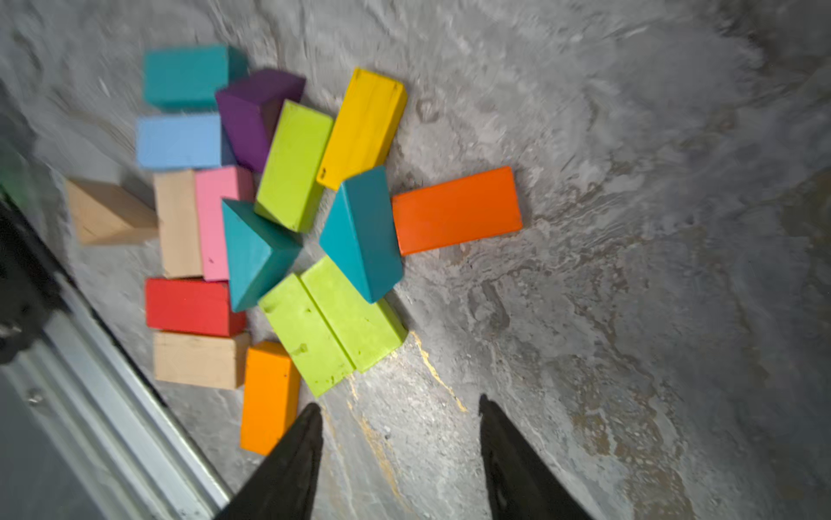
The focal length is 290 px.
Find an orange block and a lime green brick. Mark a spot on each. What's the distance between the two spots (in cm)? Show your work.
Orange block: pixel (463, 210), depth ≈ 14.1 cm
Lime green brick: pixel (310, 342), depth ≈ 15.9 cm
Difference in the image plane ≈ 10.3 cm
Depth difference = 15.9 - 14.1 = 1.8 cm
Straight-line distance = √(difference in the image plane² + depth difference²) = √(10.3² + 1.8²) = 10.5 cm
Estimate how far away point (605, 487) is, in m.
0.149
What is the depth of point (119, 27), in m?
0.182
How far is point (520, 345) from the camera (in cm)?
15.3
